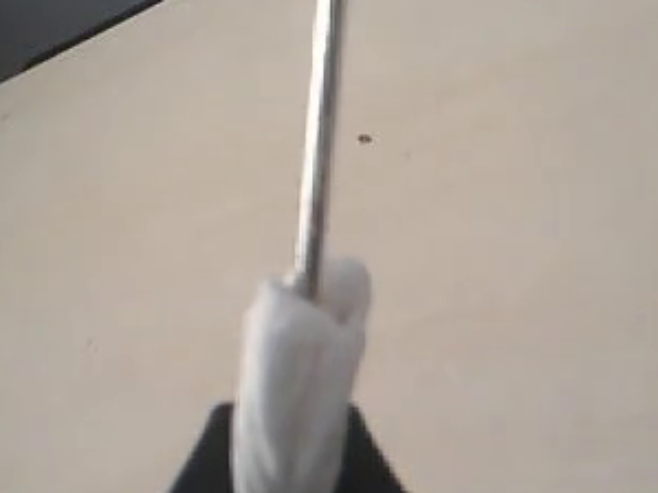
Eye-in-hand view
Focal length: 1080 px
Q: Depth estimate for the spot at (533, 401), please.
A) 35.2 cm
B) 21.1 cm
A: A) 35.2 cm
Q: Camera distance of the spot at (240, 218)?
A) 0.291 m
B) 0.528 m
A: B) 0.528 m
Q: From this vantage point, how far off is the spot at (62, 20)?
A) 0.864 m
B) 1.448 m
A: B) 1.448 m
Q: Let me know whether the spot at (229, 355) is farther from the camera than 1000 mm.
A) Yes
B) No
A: B) No
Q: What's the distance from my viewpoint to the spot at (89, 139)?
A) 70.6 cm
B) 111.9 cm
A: A) 70.6 cm
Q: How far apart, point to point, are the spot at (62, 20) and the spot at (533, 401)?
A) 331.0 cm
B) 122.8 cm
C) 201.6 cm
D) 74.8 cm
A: B) 122.8 cm
